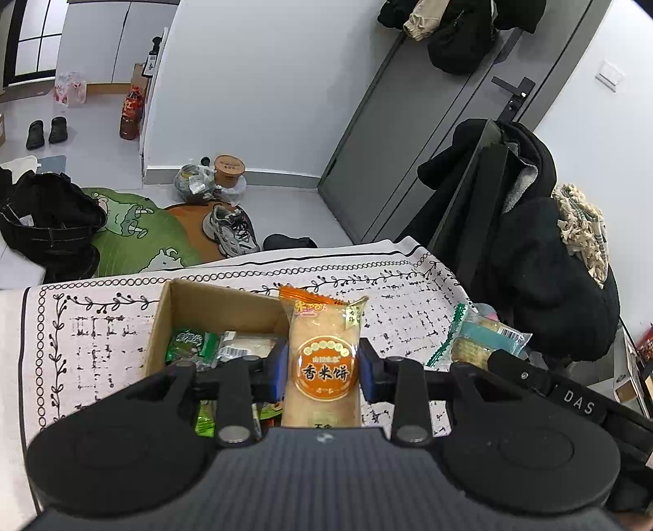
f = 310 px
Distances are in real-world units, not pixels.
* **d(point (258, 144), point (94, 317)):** 1.194 m.
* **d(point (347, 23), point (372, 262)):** 1.081 m.
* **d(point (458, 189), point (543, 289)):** 0.273 m.
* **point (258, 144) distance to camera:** 1.289 m.
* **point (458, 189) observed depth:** 0.580 m.
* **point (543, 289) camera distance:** 0.471 m.
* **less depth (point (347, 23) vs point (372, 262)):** Point (372, 262).
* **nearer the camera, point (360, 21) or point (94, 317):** Point (94, 317).
